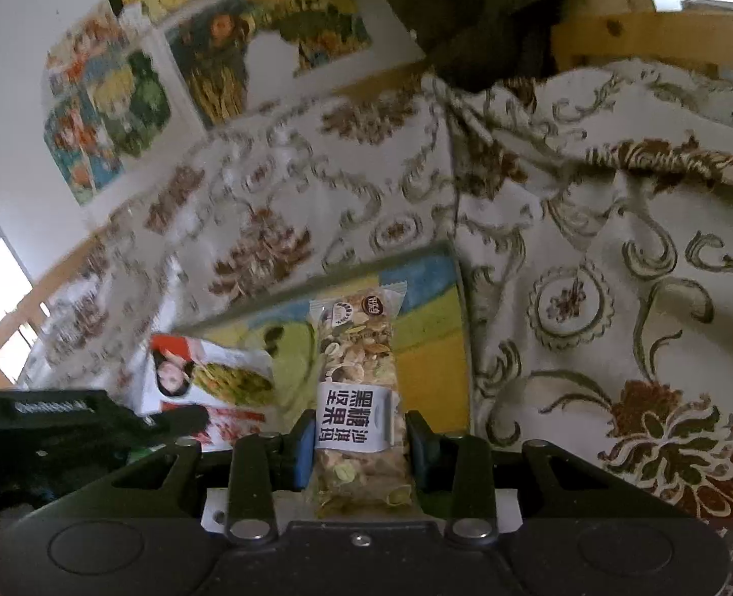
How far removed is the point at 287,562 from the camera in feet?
0.148

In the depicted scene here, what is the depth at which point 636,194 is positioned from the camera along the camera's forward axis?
21.8 cm

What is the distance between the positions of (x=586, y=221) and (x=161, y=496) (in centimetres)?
29.9

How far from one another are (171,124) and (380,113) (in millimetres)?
741

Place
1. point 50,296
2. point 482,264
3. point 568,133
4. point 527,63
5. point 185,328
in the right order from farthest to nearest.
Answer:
point 50,296
point 527,63
point 185,328
point 568,133
point 482,264

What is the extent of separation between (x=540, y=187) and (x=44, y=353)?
0.765 m

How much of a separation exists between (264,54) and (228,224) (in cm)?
65.7

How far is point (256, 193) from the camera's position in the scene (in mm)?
573

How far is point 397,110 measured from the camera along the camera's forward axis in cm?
58.1

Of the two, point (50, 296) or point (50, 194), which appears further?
point (50, 194)

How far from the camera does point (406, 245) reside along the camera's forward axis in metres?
0.400

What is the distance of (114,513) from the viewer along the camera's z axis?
4.7 cm

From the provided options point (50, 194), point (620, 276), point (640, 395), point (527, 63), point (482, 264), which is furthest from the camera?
point (50, 194)

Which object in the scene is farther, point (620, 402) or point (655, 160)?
point (655, 160)

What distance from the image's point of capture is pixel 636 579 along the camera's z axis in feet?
0.109

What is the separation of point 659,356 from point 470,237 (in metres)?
0.200

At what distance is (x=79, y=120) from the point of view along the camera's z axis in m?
0.877

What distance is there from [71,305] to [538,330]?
0.803 metres

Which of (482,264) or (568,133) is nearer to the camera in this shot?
(482,264)

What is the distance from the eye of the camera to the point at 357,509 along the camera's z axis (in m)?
0.107

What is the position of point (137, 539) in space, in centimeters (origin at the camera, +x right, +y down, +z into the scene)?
(-3.6, 3.7, 4.3)

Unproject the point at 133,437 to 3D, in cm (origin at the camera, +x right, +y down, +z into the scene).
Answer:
(-10.4, 6.0, 13.6)

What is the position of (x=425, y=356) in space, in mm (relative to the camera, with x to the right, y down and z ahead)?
(40, 39, 254)
